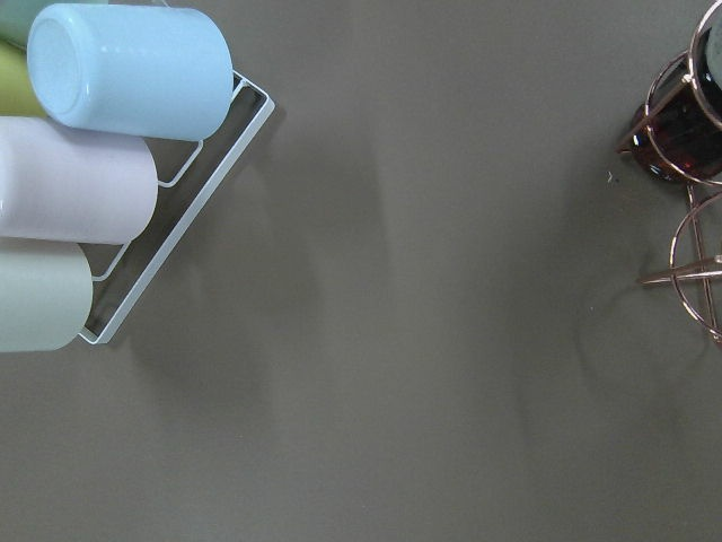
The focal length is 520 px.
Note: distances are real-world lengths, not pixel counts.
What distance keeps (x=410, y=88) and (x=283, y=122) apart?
99 mm

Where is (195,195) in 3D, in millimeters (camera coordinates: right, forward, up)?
(-128, 405, 60)

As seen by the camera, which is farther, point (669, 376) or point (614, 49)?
point (614, 49)

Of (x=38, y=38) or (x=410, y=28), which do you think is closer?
(x=38, y=38)

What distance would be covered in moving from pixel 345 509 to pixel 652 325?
24.3 cm

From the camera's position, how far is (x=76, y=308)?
1.019 ft

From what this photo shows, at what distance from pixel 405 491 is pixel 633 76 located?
12.91 inches

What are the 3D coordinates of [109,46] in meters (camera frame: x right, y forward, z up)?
(-0.122, 0.254, 0.110)

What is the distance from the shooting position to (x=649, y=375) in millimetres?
344

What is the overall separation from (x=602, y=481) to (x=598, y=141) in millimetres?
228

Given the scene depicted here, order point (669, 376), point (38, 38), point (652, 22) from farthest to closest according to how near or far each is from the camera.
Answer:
1. point (652, 22)
2. point (669, 376)
3. point (38, 38)

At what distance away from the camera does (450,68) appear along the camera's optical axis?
38.5cm

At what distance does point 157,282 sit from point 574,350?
309 millimetres

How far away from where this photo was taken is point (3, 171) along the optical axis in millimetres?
250

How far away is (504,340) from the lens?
14.20 inches

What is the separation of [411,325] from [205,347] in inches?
6.10

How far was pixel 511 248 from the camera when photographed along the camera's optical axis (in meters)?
0.366

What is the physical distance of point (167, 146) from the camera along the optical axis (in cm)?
41.0

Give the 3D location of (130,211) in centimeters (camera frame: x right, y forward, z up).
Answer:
(-13.4, 30.5, 3.6)

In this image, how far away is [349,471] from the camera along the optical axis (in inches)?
14.52

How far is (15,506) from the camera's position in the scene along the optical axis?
0.407m

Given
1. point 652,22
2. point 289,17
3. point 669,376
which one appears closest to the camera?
point 669,376

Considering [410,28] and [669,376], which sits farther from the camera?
[410,28]
